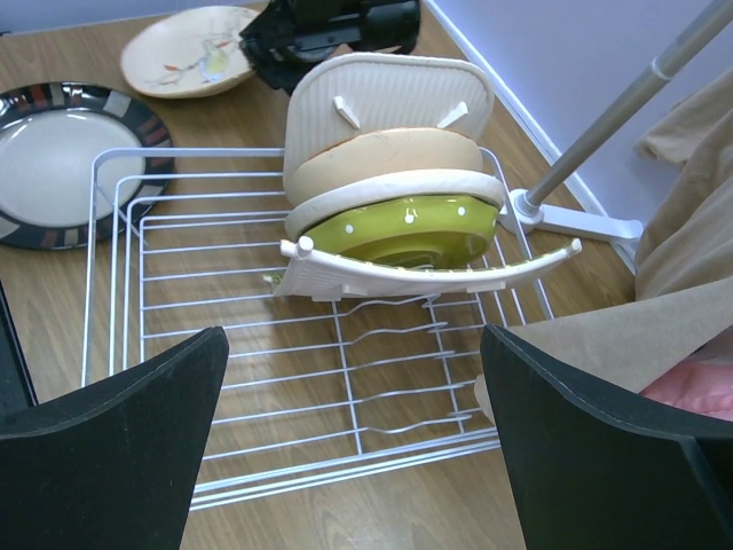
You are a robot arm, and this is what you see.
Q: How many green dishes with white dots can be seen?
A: One
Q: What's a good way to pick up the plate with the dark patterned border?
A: Grip it gently by the rim
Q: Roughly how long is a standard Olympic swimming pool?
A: 50 metres
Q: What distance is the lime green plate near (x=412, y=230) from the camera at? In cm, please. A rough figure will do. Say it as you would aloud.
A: thirty-five centimetres
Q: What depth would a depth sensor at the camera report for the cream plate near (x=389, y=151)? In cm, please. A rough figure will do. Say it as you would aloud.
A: thirty-seven centimetres
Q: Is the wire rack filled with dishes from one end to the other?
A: No, much of the rack is empty.
